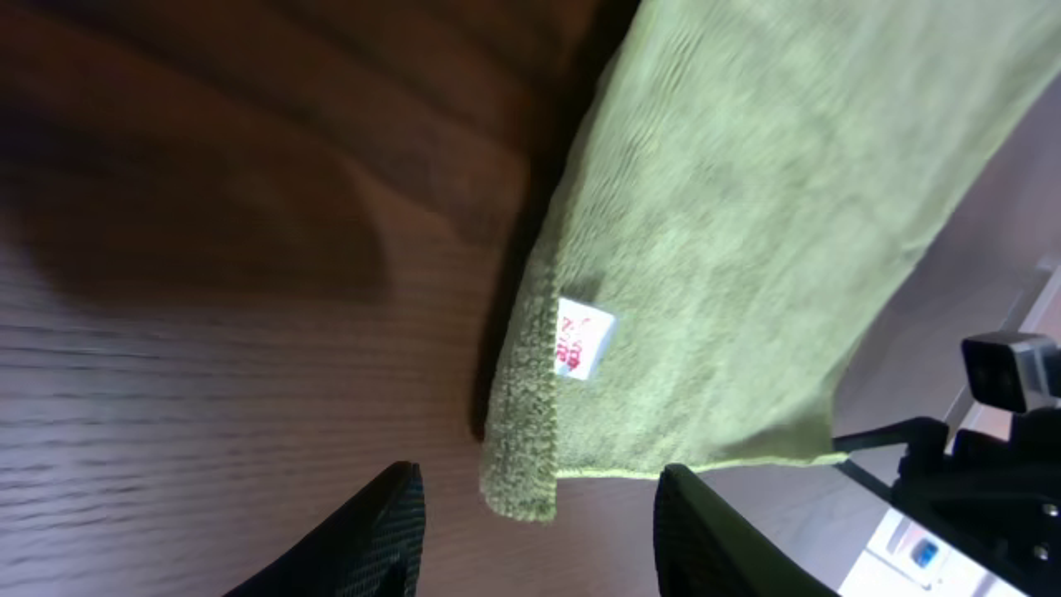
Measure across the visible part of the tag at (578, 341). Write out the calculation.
Physical size ≈ 2.3 cm
Edges: (568, 377), (588, 307)
Size in the image = √((588 − 568)² + (377 − 307)²) = 73 px
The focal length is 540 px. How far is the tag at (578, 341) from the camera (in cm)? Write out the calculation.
Distance = focal length × physical size ÷ size in the image = 540 × 2.3 ÷ 73 = 17.0 cm
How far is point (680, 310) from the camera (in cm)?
19.0
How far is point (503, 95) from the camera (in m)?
0.116
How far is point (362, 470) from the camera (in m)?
0.135
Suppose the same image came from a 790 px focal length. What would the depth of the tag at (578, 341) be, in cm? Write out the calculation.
Distance = focal length × physical size ÷ size in the image = 790 × 2.3 ÷ 73 = 24.9 cm
